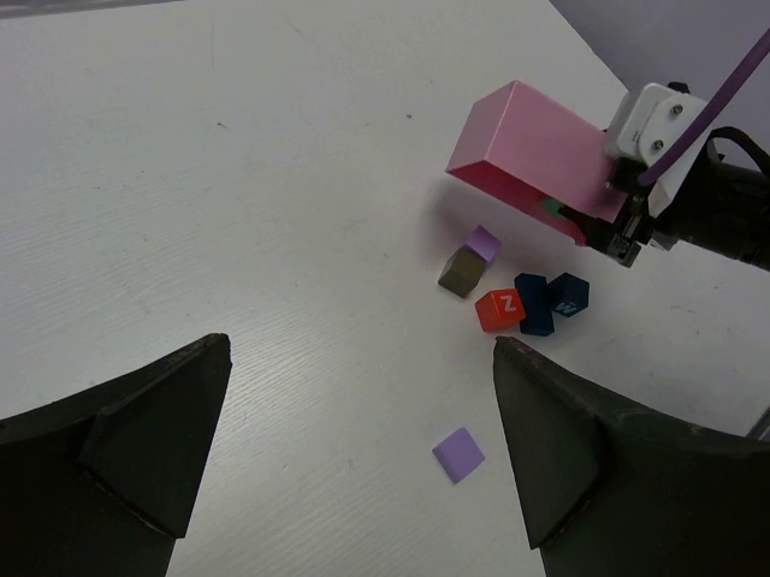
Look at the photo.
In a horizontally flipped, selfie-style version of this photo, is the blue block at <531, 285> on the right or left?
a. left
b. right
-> a. left
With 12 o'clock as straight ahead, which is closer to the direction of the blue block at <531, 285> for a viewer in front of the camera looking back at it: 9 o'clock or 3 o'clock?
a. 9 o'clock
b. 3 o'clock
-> a. 9 o'clock
